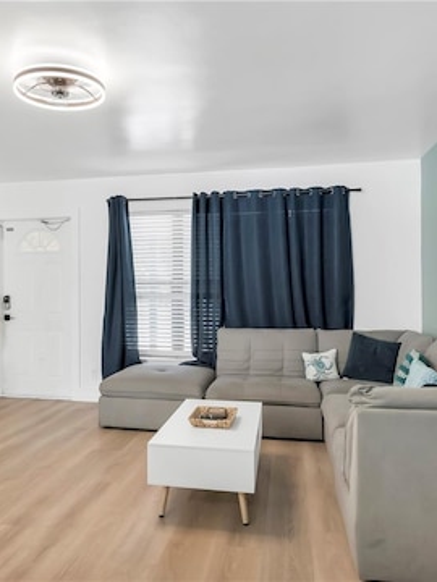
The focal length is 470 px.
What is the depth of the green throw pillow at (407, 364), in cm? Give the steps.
Edges: (392, 382), (423, 355)
Real span ≈ 30.0 cm
Apparent span = √((423 − 392)² + (382 − 355)²) = 41 px
Distance from the camera = focal length × real span / apparent span = 470 × 30.0 / 41 = 343.9 cm
